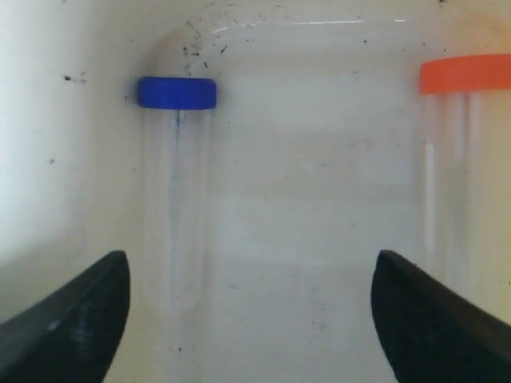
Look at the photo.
> Along the direction of approach, how far does the blue cap at pixel (178, 93) lie ahead of the tips in inches?
About 2.8 in.
> my fingertips and the orange-red cap at pixel (481, 72), less than 2 in apart? True or false?
False.
> Is the blue cap at pixel (178, 93) located on the left relative to the gripper in this image? True or false?
True.
